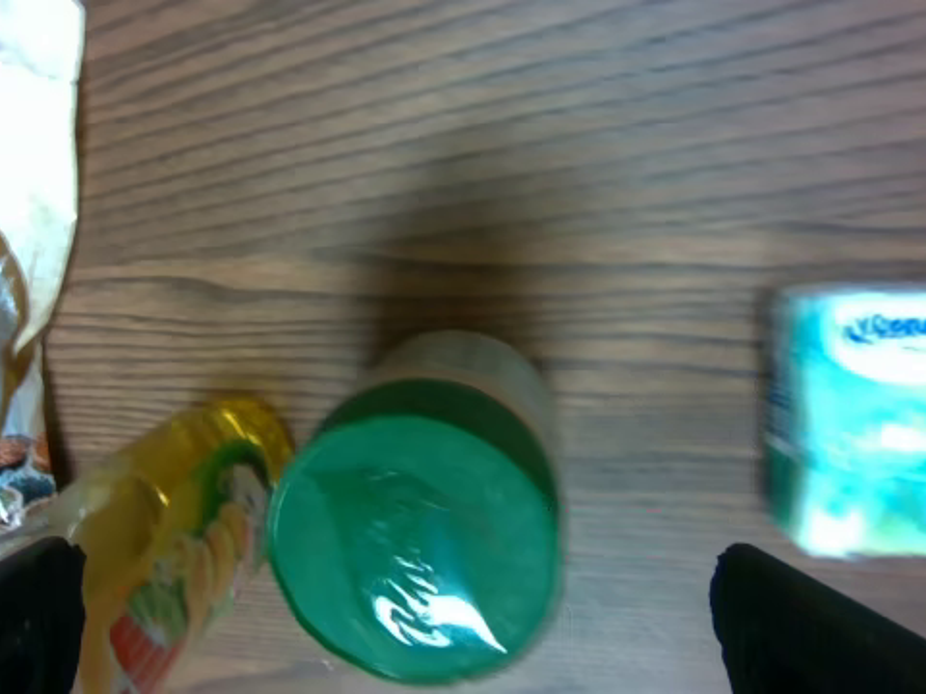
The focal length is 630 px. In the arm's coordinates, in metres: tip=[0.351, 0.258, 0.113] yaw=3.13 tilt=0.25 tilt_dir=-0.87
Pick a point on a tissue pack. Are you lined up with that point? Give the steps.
Tissue pack: at (901, 355)
Where the gripper would land: (437, 486)
Offset right in the picture: about 0.112 m
Offset up in the picture: about 0.016 m
Picture right, in the arm's axes = (cos(yaw), sin(yaw)) = (cos(3.13), sin(3.13)) = (-1.000, 0.012)
Picture up, in the arm's axes = (-sin(yaw), cos(yaw)) = (-0.012, -1.000)
Move = offset right * picture right + offset up * picture up = 0.112 * (-1.000, 0.012) + 0.016 * (-0.012, -1.000) = (-0.112, -0.015) m
Goal = tip + move = (0.351, 0.258) + (-0.112, -0.015) = (0.239, 0.243) m
Distance to move = sqrt((-0.112)^2 + (-0.015)^2) = 0.113 m
Lined up (within 0.02 m)? 0.113 >= 0.02, so no
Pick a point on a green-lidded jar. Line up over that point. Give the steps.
Green-lidded jar: at (415, 504)
Where the gripper would land: (437, 486)
Offset right in the picture: about -0.004 m
Offset up in the picture: about -0.004 m
Picture right, in the arm's axes = (cos(yaw), sin(yaw)) = (cos(3.13), sin(3.13)) = (-1.000, 0.012)
Picture up, in the arm's axes = (-sin(yaw), cos(yaw)) = (-0.012, -1.000)
Move = offset right * picture right + offset up * picture up = -0.004 * (-1.000, 0.012) + (-0.004) * (-0.012, -1.000) = (0.004, 0.004) m
Goal = tip + move = (0.351, 0.258) + (0.004, 0.004) = (0.355, 0.262) m
Distance to move = sqrt(0.004^2 + 0.004^2) = 0.006 m
Lined up already (within 0.02 m)? 0.006 < 0.02, so yes
